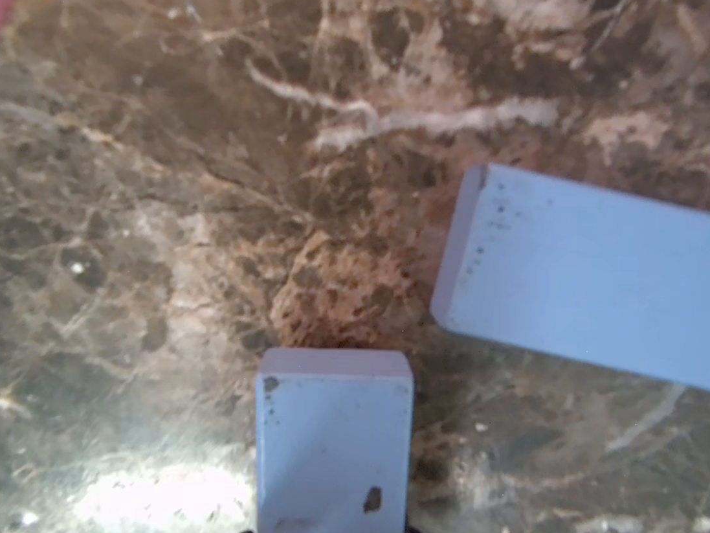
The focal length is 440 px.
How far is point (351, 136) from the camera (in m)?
0.087
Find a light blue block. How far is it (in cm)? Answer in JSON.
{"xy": [334, 399], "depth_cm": 7.8}
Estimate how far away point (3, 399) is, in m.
0.102
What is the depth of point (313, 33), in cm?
8.4
